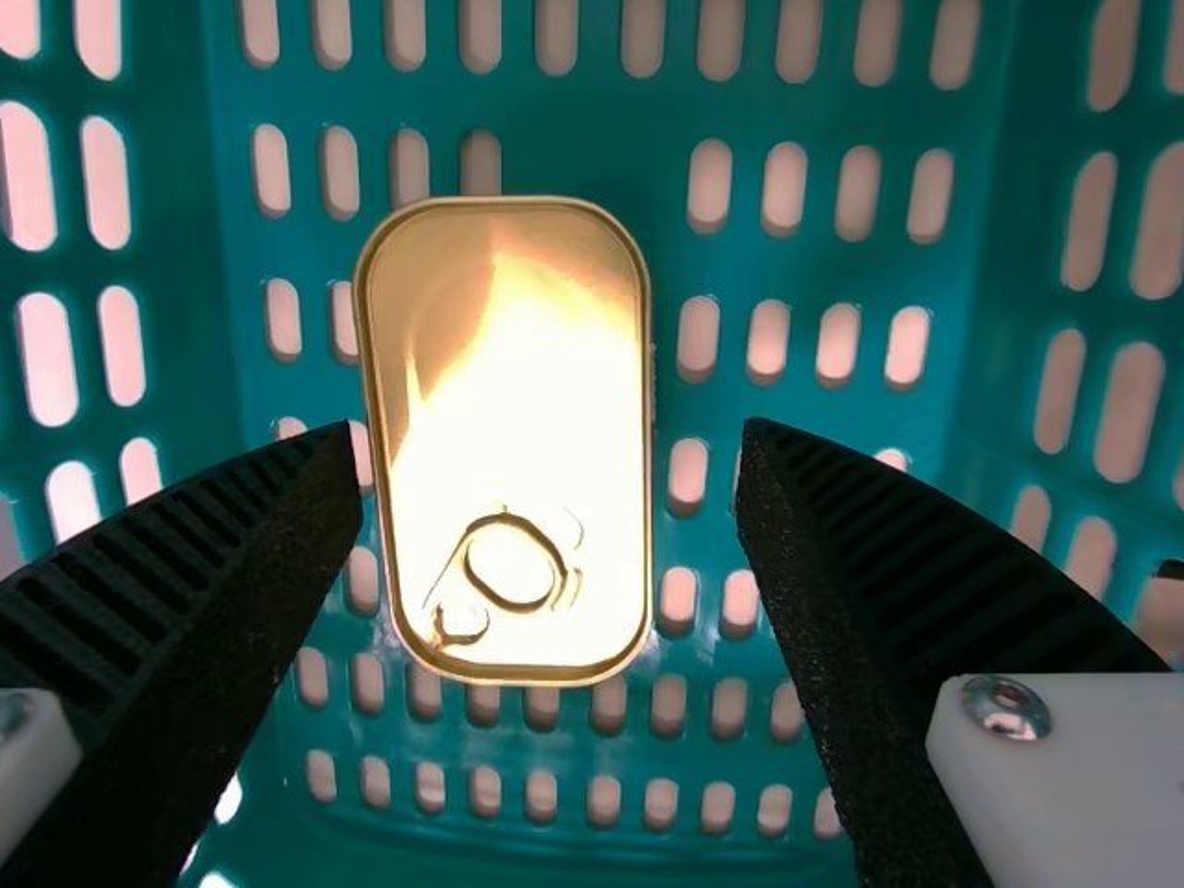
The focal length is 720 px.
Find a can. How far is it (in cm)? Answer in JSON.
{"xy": [509, 419], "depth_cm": 14.6}
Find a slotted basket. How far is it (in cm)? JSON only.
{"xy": [813, 111], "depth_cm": 17.2}
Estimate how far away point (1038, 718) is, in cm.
6.5
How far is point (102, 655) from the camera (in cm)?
7.9
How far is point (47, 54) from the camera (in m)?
0.136
